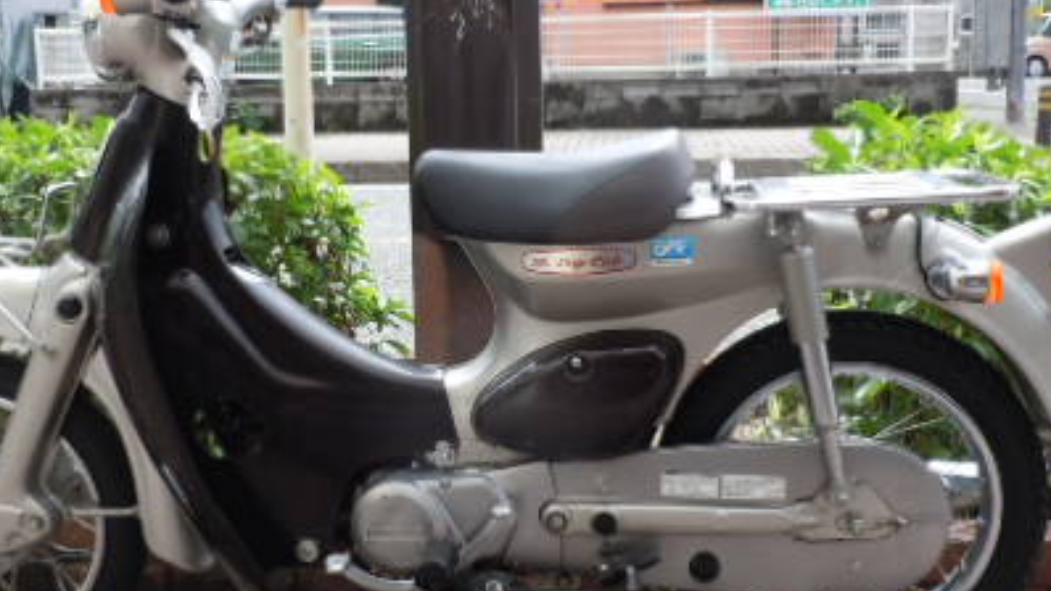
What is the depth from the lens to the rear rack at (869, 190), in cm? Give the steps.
Opposite edges: (720, 194), (1018, 186)
Physical size across the view ≈ 36.4 cm
Apparent size = √((1018 − 720)² + (194 − 186)²) = 298 px
Focal length ≈ 1370 px
Distance = focal length × physical size ÷ apparent size = 1370 × 36.4 ÷ 298 = 167.3 cm
